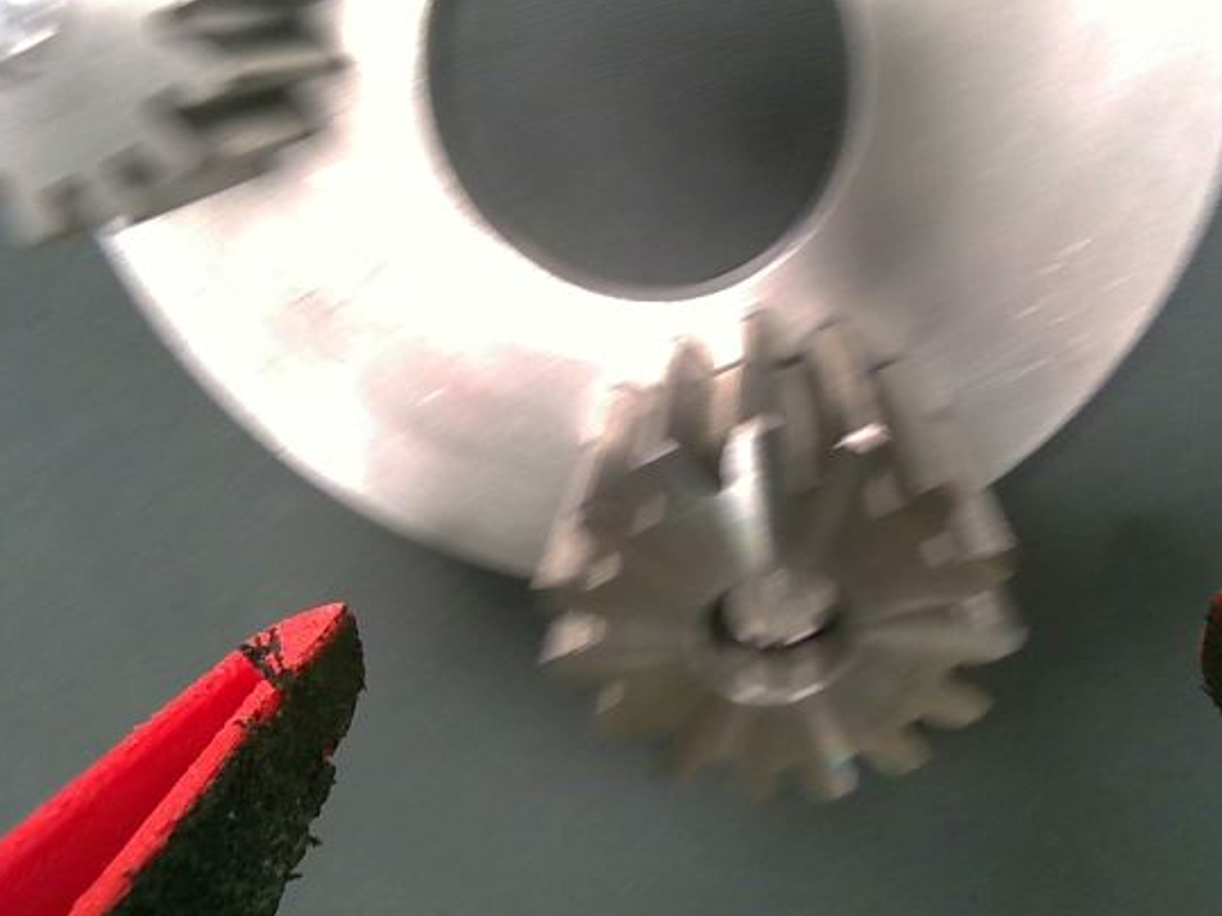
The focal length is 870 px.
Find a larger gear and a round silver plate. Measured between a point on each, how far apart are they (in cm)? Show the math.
Larger gear: pixel (774, 574), depth ≈ 9.0 cm
Round silver plate: pixel (1055, 53), depth ≈ 9.4 cm
Difference across the image ≈ 6.4 cm
Depth difference = 9.4 - 9.0 = 0.4 cm
Total distance = √(difference across the image² + depth difference²) = √(6.4² + 0.4²) = 6.4 cm
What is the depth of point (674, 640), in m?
0.092
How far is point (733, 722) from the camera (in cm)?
9.6
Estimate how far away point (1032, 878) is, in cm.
16.0
